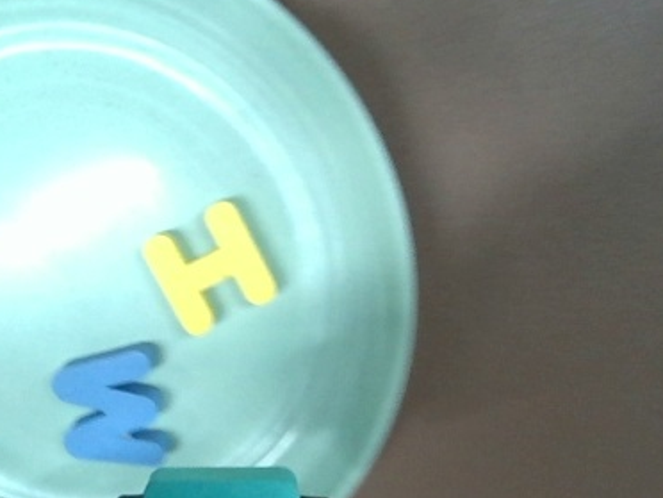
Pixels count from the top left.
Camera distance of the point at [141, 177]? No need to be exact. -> 199mm
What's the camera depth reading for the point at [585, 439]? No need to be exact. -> 220mm
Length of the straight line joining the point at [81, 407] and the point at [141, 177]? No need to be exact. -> 76mm
